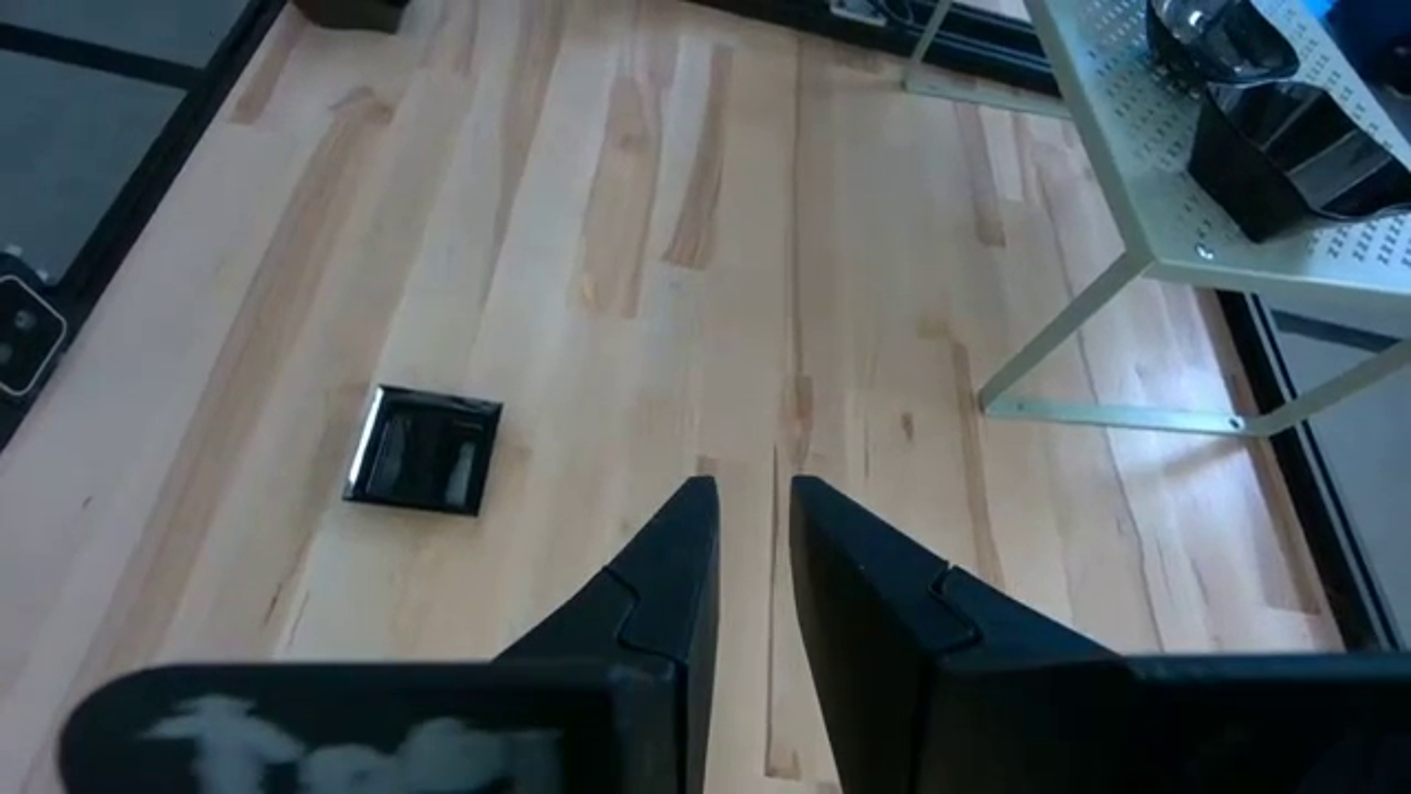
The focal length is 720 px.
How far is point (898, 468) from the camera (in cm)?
41.9
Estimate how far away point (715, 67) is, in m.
0.561
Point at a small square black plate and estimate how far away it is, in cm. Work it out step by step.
Location: (419, 470)
Opposite edges: (361, 442), (487, 461)
Span in pixels = sqrt((487 - 361)^2 + (461 - 442)^2) = 127 px
True span ≈ 6.1 cm
Distance from the camera = focal length * true span / span in pixels = 720 * 6.1 / 127 = 34.6 cm
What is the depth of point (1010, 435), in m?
0.449
